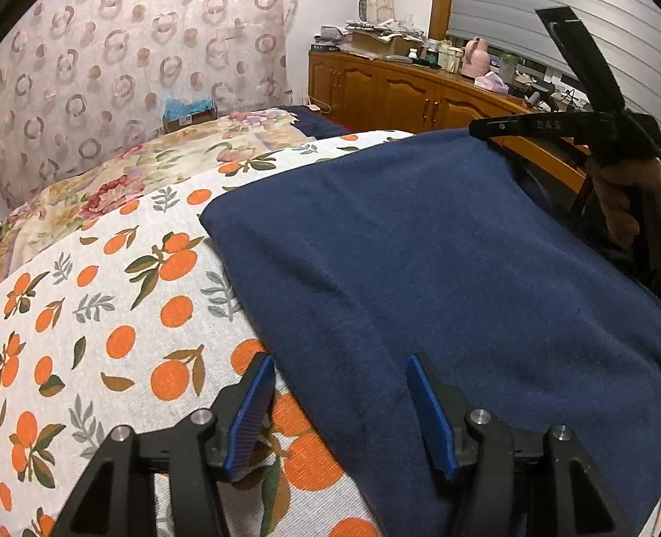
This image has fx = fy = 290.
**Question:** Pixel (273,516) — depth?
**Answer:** 0.082 metres

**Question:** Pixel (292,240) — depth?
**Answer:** 0.150 metres

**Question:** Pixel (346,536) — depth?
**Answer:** 0.077 metres

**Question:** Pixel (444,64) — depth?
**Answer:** 1.238 metres

